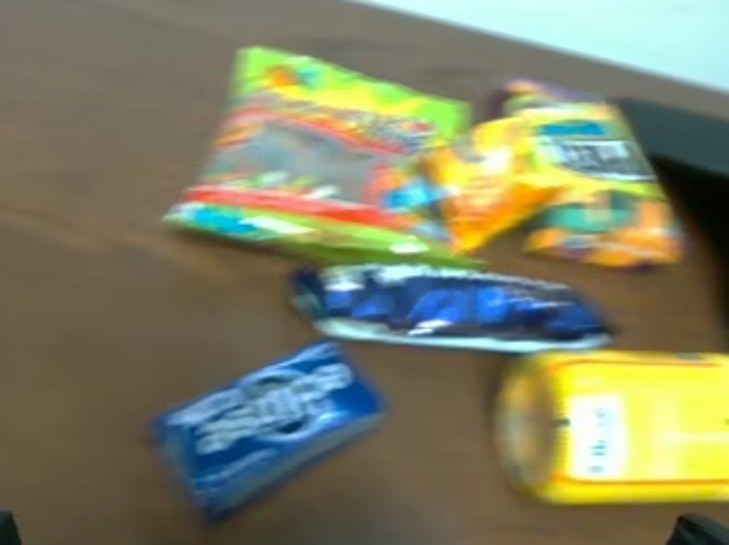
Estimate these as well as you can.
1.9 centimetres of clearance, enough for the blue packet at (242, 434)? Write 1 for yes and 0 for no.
0
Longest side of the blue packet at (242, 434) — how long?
7.7 centimetres
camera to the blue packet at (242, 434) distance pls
24.0 centimetres
